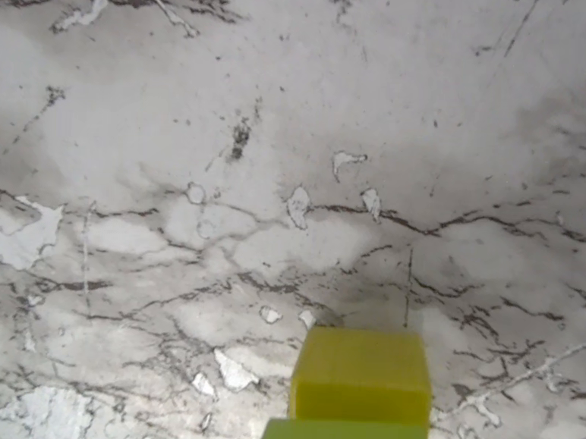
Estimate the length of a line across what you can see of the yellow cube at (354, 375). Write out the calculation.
Actual span ~ 2.9 cm
Opposite edges: (294, 372), (429, 379)
Span in pixels = sqrt((429 - 294)**2 + (379 - 372)**2) = 135 px
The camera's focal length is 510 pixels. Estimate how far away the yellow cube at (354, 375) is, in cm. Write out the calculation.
Depth = focal length * actual span / span in pixels = 510 * 2.9 / 135 = 11.0 cm
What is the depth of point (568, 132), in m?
0.123
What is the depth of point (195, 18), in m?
0.125
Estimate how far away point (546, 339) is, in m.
0.132
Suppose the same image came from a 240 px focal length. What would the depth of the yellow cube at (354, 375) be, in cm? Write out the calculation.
Depth = focal length * actual span / span in pixels = 240 * 2.9 / 135 = 5.2 cm
